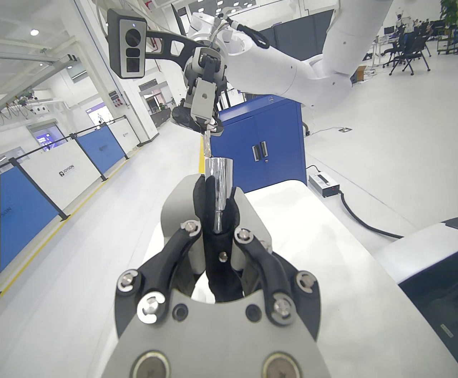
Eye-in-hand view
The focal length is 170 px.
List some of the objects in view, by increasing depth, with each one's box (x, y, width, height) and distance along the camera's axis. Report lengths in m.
1. blue metal cabinet: [211, 96, 95, 96], 1.102 m
2. white power adapter box: [309, 171, 31, 27], 1.312 m
3. white partition panel: [21, 140, 79, 69], 2.961 m
4. blue partition panel: [78, 126, 47, 47], 4.111 m
5. white partition panel: [108, 118, 32, 36], 5.056 m

